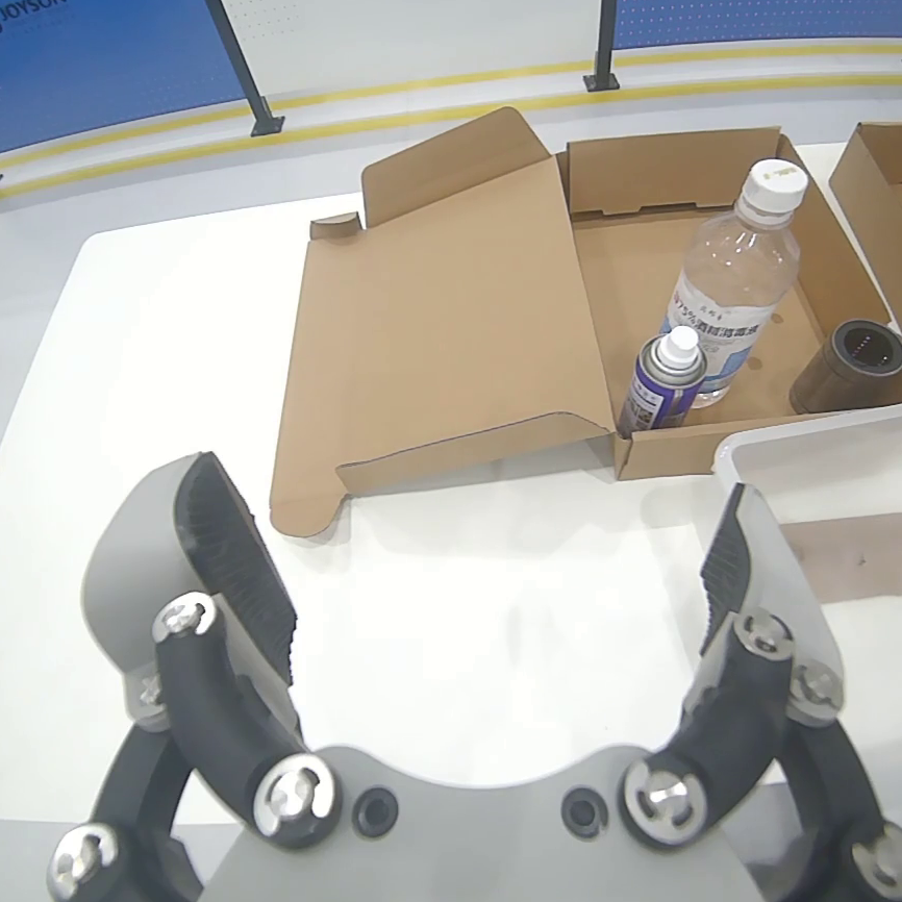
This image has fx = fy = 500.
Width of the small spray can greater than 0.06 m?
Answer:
Nope
